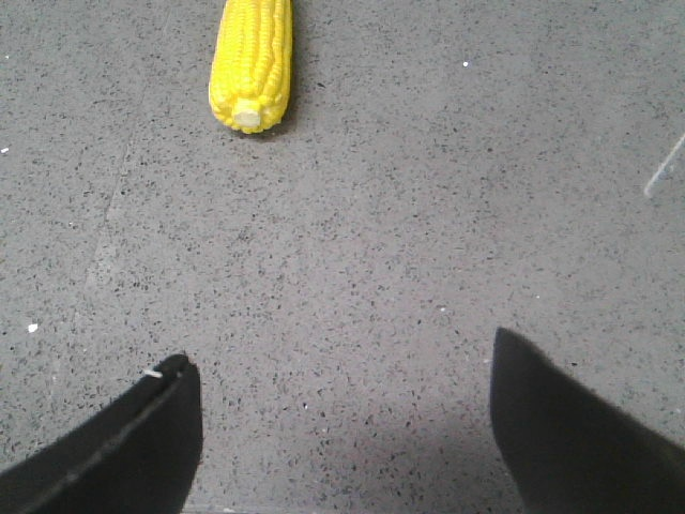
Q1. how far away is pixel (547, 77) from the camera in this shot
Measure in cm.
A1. Around 37.8 cm.

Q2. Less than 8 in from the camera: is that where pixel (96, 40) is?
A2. No.

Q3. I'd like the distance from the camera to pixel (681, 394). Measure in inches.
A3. It's about 10.4 in away.

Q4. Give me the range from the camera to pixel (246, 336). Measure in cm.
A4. Approximately 27.9 cm.

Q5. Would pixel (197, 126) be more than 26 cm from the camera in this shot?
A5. Yes.

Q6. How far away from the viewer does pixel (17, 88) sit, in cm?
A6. Maybe 37.0 cm.

